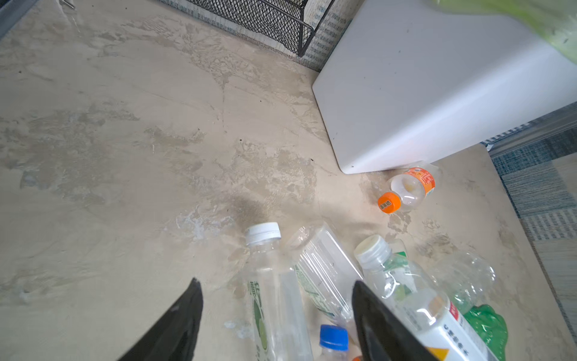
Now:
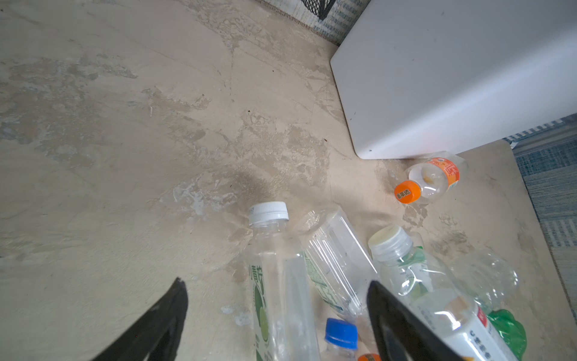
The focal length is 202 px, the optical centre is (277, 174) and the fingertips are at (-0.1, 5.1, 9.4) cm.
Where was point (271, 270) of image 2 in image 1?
[267, 285]
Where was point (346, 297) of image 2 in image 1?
[337, 303]
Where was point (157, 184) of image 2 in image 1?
[161, 214]
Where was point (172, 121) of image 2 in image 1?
[172, 156]
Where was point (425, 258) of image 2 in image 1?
[407, 263]
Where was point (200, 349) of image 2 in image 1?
out of view
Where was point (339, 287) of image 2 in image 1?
[330, 296]
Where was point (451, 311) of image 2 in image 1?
[427, 308]
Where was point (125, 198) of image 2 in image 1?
[134, 229]
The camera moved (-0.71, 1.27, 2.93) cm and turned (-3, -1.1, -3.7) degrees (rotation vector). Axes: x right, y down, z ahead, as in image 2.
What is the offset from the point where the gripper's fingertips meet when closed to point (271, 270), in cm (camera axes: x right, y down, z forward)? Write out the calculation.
Match in image 1: (267, 285)
Lens distortion: small
Corrected for the turn = (267, 285) rotated by (3, 1.1, 3.7) degrees = (264, 271)
Parallax in x = 264 - 271 = -7 px, too small to triangulate
Depth by eye ≈ 17.9 cm
Right of the camera ≈ -0.6 cm
Down from the camera ≈ 8.0 cm
From the fingertips = (right, down, depth) - fingertips = (-0.6, 8.0, 17.9) - (-0.1, 5.1, 9.4) = (-0.5, 2.9, 8.5) cm
Is that point where the fingertips would close? no
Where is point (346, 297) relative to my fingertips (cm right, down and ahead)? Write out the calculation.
Match in image 1: (337, 303)
Lens distortion: small
Corrected for the turn = (337, 303) rotated by (3, 1.1, 3.7) degrees = (331, 293)
Parallax in x = 331 - 346 = -15 px
Pixels from centre = 331 - 277 = 54 px
Depth = (focal length · move right - pixels from centre · move ahead) / parallax = (202 · (-0.71) - 54 · 2.93) / (-15) = (-143.42 - 158.22) / (-15) = -301.64 / (-15) = 20.1 cm
Right of the camera ≈ 6.9 cm
Down from the camera ≈ 11.4 cm
From the fingertips = (right, down, depth) - fingertips = (6.9, 11.4, 20.1) - (-0.1, 5.1, 9.4) = (7.0, 6.3, 10.7) cm
Is that point where the fingertips would close? no
